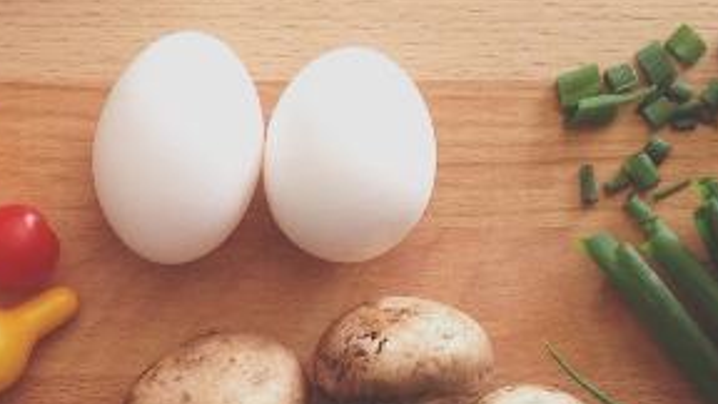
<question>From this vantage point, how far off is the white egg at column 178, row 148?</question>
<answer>52.4 cm</answer>
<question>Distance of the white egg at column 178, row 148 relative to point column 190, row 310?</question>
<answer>5.5 cm</answer>
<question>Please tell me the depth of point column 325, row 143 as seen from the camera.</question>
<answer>52.4 cm</answer>
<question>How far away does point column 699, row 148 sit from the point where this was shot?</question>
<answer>56.6 cm</answer>
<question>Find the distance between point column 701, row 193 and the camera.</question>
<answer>55.7 cm</answer>
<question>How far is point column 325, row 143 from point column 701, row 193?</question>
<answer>10.5 cm</answer>
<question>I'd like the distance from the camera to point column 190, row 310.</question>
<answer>56.5 cm</answer>
